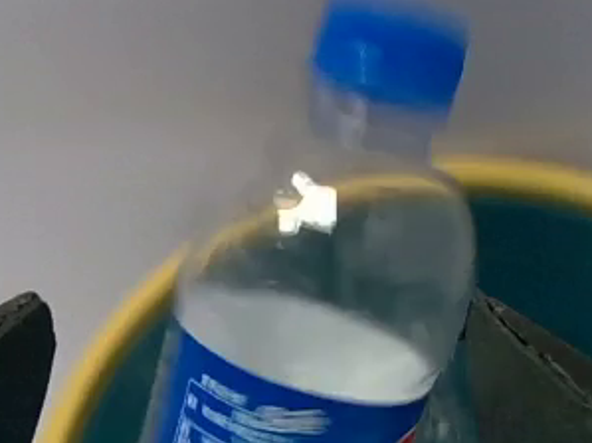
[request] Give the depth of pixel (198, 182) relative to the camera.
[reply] 34.7cm
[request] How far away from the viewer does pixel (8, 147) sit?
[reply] 35.0cm
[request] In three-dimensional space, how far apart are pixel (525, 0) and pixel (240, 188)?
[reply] 14.4cm
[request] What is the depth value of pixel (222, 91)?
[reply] 31.1cm
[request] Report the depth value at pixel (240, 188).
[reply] 34.5cm
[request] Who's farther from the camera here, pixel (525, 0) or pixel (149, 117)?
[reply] pixel (149, 117)
